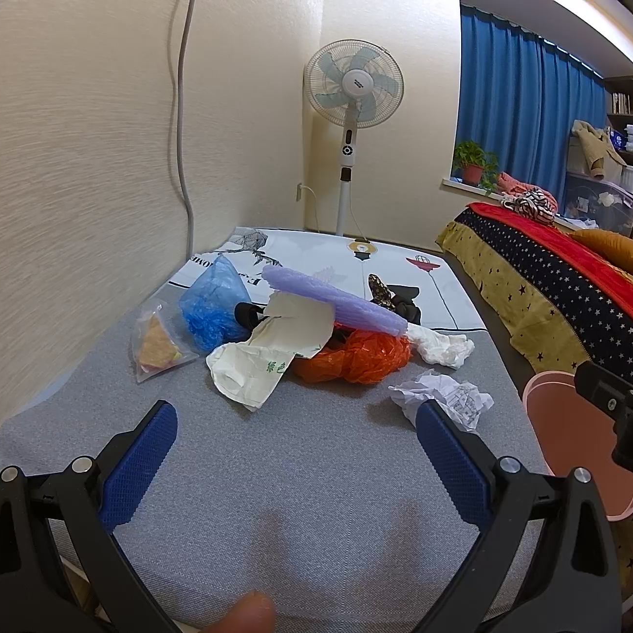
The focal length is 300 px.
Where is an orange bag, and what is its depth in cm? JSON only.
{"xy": [366, 357], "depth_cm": 24.6}
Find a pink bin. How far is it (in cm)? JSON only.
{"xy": [547, 403], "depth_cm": 30.6}
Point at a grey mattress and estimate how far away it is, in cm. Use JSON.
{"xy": [315, 499], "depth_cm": 17.6}
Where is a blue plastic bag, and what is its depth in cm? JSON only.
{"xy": [209, 304], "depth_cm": 33.5}
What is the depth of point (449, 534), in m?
0.145
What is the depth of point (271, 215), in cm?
95.4
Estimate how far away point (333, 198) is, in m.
1.525
